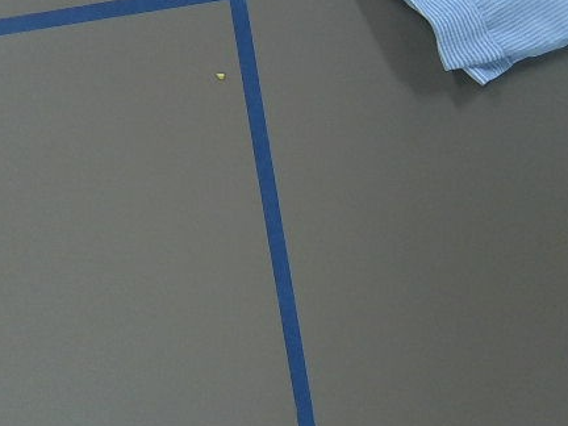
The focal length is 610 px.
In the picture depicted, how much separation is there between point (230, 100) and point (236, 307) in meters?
0.123

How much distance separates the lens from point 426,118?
37.2 cm

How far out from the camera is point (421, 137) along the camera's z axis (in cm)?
37.2

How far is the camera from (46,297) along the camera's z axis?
35.8cm

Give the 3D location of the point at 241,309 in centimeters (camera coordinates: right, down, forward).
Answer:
(-2.6, 5.8, 36.6)

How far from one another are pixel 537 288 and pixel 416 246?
0.252 ft

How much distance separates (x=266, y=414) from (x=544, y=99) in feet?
0.828

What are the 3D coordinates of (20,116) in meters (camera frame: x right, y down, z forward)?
(-0.157, -0.058, 0.353)

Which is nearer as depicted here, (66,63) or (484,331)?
(66,63)

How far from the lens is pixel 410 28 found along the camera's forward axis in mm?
370

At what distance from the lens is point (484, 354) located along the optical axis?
37.8cm

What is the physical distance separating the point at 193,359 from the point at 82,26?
0.688ft

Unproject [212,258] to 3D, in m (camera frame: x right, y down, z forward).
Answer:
(-0.043, 0.027, 0.364)

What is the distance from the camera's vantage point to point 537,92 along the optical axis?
0.377 m

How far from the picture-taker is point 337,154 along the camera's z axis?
368 mm

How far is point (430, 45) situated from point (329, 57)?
0.061 m

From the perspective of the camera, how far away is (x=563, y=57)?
377 mm

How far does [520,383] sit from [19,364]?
30.0cm

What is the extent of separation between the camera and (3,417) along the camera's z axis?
1.174ft
